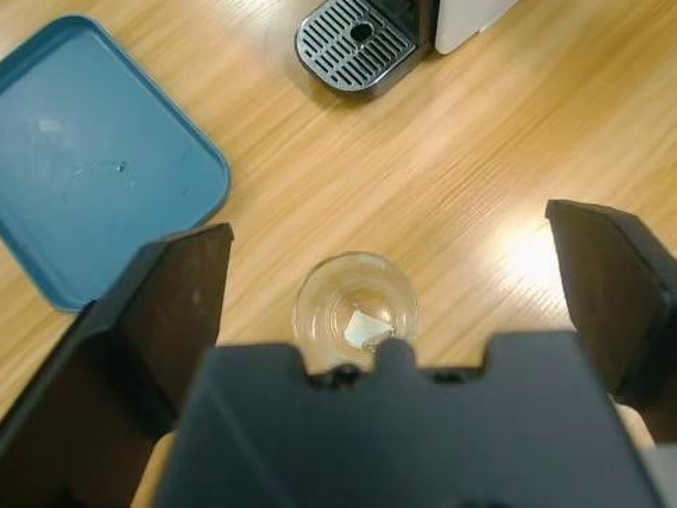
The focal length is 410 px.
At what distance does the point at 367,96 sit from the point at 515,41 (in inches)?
5.52

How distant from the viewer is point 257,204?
34.1 cm

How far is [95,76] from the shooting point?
0.38 m

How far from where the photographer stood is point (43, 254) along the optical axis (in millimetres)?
355

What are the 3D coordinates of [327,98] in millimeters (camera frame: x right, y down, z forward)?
(-9, -131, 352)

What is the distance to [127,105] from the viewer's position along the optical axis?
37.2 cm

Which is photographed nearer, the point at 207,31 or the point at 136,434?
the point at 136,434

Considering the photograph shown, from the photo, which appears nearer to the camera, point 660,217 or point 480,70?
point 660,217

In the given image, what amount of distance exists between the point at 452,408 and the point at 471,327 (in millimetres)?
266

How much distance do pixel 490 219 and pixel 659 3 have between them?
10.05 inches

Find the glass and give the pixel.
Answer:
(355, 310)

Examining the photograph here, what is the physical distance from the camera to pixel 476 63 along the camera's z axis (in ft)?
1.12

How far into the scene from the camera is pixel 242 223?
0.34m

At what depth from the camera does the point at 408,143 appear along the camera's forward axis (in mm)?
335

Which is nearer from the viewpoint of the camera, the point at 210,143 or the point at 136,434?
the point at 136,434

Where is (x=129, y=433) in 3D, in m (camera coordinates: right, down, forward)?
(-0.040, 0.035, 0.085)

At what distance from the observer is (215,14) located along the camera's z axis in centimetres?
38.1

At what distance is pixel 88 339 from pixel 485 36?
376mm
